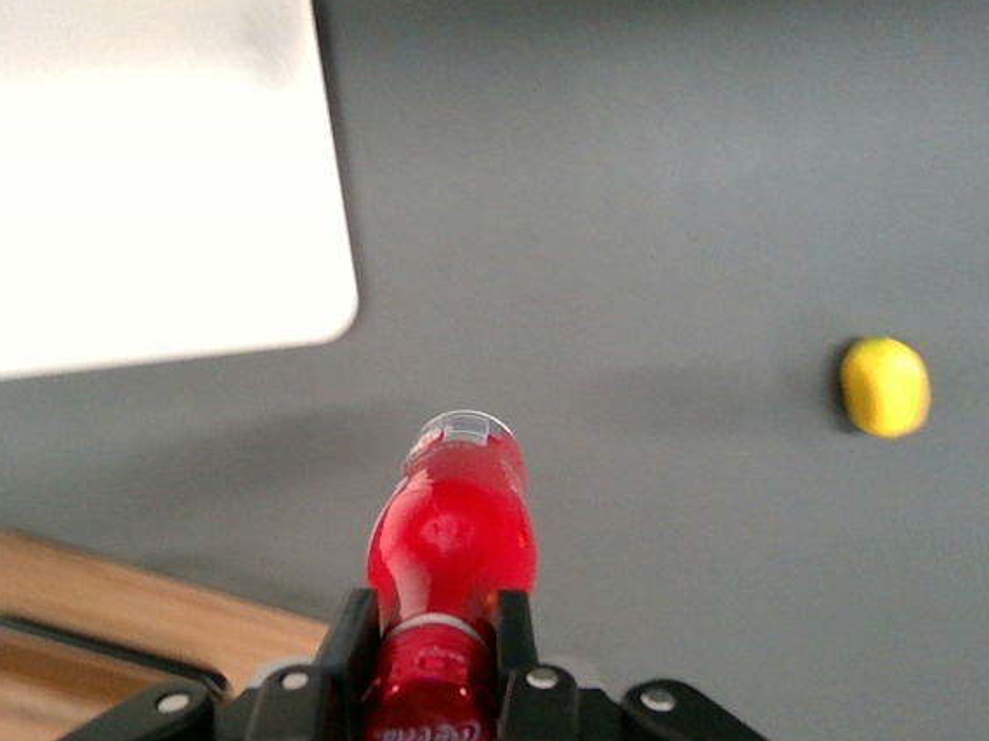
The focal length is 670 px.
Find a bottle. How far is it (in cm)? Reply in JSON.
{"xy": [448, 533], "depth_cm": 16.7}
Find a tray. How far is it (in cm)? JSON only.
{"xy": [115, 172], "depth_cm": 45.8}
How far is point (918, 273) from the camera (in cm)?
51.4
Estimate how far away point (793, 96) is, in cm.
46.7
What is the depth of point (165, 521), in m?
0.545
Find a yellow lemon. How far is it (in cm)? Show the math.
Position in the image: (885, 386)
Opposite edges: (884, 337), (884, 436)
Size in the image = 436 − 337 = 99 px
Physical size ≈ 7.7 cm
Depth = focal length × physical size / size in the image = 670 × 7.7 / 99 = 52.1 cm
